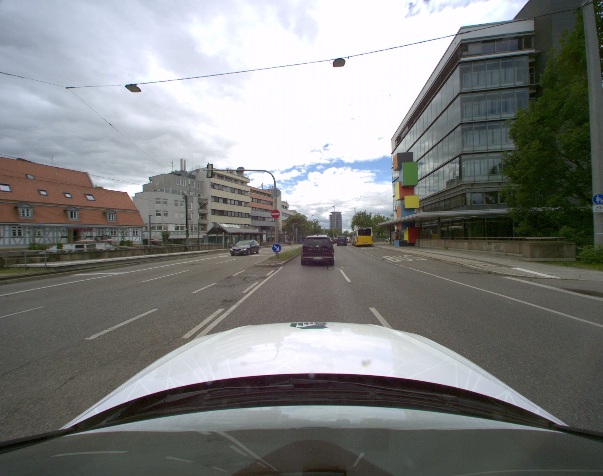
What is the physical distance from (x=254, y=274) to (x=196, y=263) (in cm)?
761

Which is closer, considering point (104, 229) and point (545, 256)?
point (545, 256)

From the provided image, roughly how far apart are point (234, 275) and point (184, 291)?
2.92 m

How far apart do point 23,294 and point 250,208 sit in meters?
73.9

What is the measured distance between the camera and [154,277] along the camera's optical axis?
9.78 m

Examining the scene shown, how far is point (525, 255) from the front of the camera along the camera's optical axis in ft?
36.0

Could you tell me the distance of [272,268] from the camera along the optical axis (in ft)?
37.6

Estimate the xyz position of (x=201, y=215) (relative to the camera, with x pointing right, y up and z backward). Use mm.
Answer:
(-30310, 6052, -65357)

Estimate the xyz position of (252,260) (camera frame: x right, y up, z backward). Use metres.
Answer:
(-3.84, -1.67, -16.25)

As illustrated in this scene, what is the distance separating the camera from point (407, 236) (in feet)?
96.7

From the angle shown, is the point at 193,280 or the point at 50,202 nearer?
the point at 193,280

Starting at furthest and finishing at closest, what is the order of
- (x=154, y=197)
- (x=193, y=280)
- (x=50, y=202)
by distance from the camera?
(x=154, y=197)
(x=50, y=202)
(x=193, y=280)

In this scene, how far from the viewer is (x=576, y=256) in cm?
959

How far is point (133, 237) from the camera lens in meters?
40.7

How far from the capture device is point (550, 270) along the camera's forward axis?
343 inches

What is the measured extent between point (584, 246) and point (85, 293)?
725 inches

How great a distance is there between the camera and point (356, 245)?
38800mm

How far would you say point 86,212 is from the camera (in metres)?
36.0

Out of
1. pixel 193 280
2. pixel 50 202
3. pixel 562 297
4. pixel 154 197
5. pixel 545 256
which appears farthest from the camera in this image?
pixel 154 197

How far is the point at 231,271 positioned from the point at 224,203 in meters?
62.6

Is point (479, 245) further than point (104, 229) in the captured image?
No

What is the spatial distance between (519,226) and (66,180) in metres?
70.6

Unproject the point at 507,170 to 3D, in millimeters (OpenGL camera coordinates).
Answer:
(13288, 4286, -14828)
